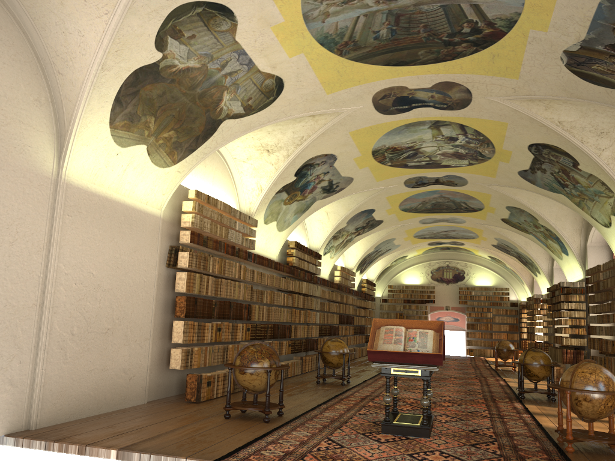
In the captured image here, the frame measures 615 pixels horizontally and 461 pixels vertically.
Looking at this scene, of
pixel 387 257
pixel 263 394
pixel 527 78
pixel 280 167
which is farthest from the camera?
pixel 387 257

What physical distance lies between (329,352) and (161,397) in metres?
5.74

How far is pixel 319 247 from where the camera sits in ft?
77.7

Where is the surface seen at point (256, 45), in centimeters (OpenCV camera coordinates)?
(-95, -369, 1002)

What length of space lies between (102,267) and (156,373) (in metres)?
3.17

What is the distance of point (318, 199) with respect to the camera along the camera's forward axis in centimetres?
1922

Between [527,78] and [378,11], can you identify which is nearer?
[378,11]

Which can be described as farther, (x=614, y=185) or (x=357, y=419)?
(x=614, y=185)

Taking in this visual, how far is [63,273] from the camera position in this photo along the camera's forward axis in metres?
8.99

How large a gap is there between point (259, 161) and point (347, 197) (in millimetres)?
7028

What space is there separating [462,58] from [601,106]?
3.48m

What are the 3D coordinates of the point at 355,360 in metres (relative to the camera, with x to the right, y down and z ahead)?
(2.51, 6.20, 27.67)

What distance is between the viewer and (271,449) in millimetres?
7632

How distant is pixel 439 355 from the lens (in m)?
8.75

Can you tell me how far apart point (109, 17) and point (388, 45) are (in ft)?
17.9

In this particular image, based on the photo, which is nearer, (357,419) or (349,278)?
(357,419)

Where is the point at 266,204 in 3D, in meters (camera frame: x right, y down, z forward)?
(-1.26, -1.14, 16.57)

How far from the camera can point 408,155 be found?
17.6 m

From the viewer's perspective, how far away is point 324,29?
33.0 feet

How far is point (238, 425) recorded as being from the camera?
30.7 feet

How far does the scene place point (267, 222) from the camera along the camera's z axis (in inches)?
687

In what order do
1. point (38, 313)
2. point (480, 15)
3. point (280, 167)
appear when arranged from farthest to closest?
point (280, 167)
point (480, 15)
point (38, 313)

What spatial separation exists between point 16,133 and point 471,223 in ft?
78.1
